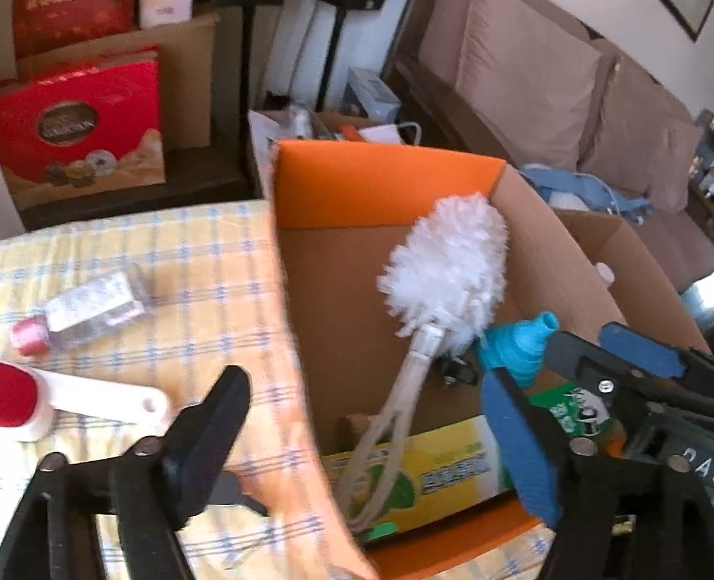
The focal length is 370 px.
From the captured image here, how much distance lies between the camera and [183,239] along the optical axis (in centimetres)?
30.2

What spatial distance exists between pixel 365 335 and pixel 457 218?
12.5 cm

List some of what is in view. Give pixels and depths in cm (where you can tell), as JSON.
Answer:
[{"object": "yellow-green toothpaste carton", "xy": [446, 476], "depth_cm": 19.1}, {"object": "open cardboard box", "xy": [308, 284], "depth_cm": 30.5}, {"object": "white bristle brush", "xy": [446, 274], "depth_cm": 23.5}, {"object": "teal funnel", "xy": [517, 350], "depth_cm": 26.8}, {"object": "red lint brush", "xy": [28, 398]}, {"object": "yellow checked tablecloth", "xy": [190, 261], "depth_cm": 29.2}]

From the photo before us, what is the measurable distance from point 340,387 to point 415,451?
8.0 cm

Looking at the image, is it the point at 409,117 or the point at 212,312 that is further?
the point at 409,117

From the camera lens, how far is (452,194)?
356 millimetres

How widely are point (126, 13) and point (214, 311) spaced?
53.0cm

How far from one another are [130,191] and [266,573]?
0.617m

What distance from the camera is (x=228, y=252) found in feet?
1.005

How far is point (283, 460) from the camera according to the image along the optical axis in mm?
219

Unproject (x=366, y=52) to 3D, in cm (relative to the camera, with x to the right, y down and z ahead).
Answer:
(2.5, -70.1, 92.4)

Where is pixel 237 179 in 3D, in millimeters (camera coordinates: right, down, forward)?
(-220, -201, 626)

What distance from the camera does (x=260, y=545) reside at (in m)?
0.181

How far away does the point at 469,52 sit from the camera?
732 millimetres

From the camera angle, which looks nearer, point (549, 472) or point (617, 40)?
point (549, 472)

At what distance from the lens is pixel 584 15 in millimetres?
860

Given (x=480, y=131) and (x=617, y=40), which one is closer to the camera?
(x=480, y=131)

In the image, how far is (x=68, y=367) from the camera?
208mm
